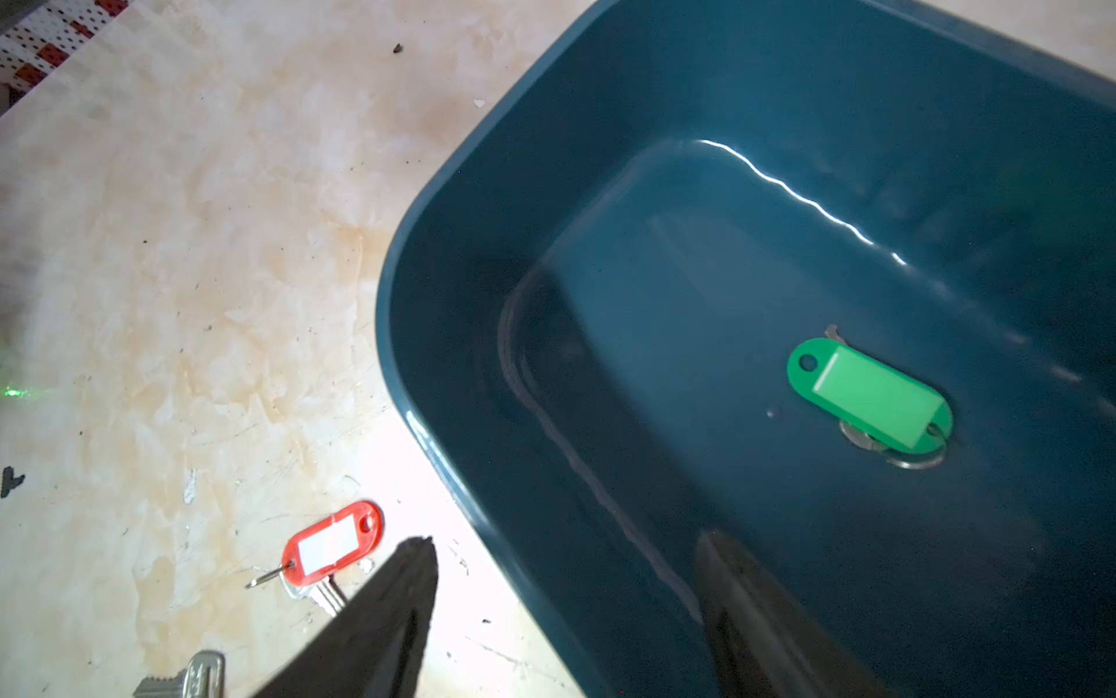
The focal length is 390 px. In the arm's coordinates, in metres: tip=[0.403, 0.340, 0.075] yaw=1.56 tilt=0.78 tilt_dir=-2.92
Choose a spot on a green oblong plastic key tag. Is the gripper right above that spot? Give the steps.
Green oblong plastic key tag: at (854, 386)
Spot straight below the gripper: (596, 533)
Gap right in the image ≈ 0.089 m
Gap up in the image ≈ 0.048 m
Image right, in the arm's axes = (cos(yaw), sin(yaw)) = (cos(1.56), sin(1.56)) = (0.011, 1.000)
Image up, in the arm's axes = (-sin(yaw), cos(yaw)) = (-1.000, 0.011)
Move = gap right × image right + gap up × image up = 0.089 × (0.011, 1.000) + 0.048 × (-1.000, 0.011) = (-0.047, 0.090) m
Goal = tip + move = (0.403, 0.340) + (-0.047, 0.090) = (0.356, 0.430) m
Length of the move = √((-0.047)² + 0.090²) = 0.102 m
Lined up (within 0.02 m)? 0.102 ≥ 0.02, so no
